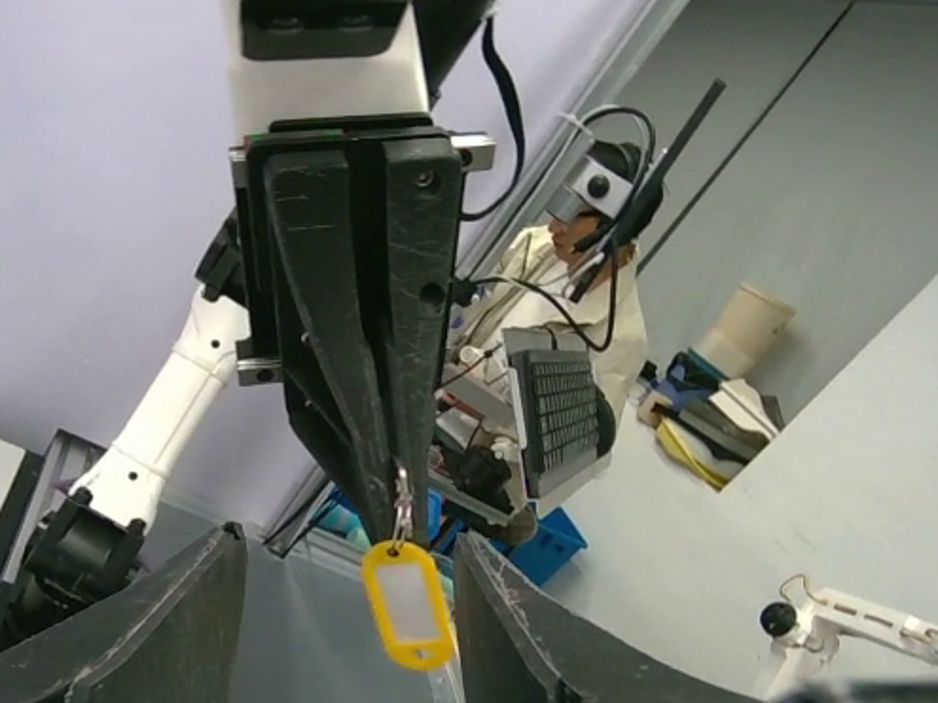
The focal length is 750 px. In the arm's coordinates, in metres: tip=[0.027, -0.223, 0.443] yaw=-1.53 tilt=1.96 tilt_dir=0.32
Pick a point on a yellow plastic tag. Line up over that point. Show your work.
Yellow plastic tag: at (400, 576)
Where the gripper would land: below the picture
Error right in the picture ≈ 0.033 m
Error up in the picture ≈ 0.051 m
Picture right, in the arm's axes = (cos(yaw), sin(yaw)) = (cos(-1.53), sin(-1.53)) = (0.041, -0.999)
Picture up, in the arm's axes = (-sin(yaw), cos(yaw)) = (0.999, 0.041)
Move = error right × picture right + error up × picture up = 0.033 × (0.041, -0.999) + 0.051 × (0.999, 0.041) = (0.052, -0.031) m
Target = tip + move = (0.027, -0.223) + (0.052, -0.031) = (0.079, -0.254) m
Length of the move = √(0.052² + (-0.031)²) = 0.061 m
Lined up before moving (within 0.02 m)? 0.061 ≥ 0.02, so no
